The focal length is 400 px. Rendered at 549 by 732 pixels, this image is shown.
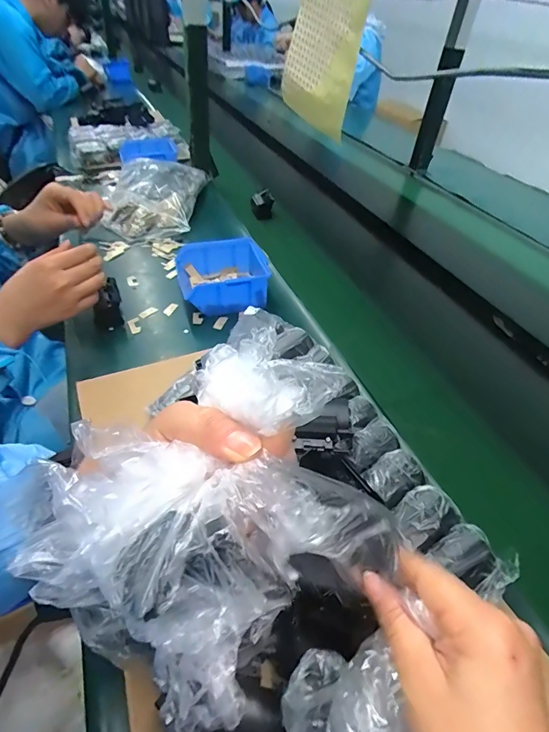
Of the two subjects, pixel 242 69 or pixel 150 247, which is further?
pixel 242 69

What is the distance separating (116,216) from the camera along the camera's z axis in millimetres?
806

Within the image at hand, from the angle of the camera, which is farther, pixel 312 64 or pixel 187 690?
pixel 312 64

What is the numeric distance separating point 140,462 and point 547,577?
0.59 meters

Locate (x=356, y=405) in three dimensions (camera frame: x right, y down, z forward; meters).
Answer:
(0.090, 0.043, 0.437)

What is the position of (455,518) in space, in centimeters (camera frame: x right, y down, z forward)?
(16.1, 13.6, 35.5)

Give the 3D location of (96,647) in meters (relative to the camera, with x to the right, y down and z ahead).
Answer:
(-0.097, 0.153, 0.217)

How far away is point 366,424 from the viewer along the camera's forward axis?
1.401 ft

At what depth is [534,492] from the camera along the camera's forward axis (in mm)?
557

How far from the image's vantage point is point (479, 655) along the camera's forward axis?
0.16m

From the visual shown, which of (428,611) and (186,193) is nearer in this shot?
(428,611)

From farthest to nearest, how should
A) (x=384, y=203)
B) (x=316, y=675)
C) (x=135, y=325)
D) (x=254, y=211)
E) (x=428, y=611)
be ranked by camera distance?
1. (x=384, y=203)
2. (x=254, y=211)
3. (x=135, y=325)
4. (x=316, y=675)
5. (x=428, y=611)

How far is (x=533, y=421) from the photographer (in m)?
0.58

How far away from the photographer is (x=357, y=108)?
2.18m

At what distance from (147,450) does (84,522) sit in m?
0.04

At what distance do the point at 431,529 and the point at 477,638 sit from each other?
0.19 m

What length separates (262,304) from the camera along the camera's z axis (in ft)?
2.10

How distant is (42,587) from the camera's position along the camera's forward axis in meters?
0.18

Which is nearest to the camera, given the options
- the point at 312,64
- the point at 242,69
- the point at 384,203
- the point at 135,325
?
the point at 312,64

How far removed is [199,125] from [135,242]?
1.082 ft

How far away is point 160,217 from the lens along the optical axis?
798 mm

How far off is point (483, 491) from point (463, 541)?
0.904ft

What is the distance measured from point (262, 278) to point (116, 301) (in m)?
0.22
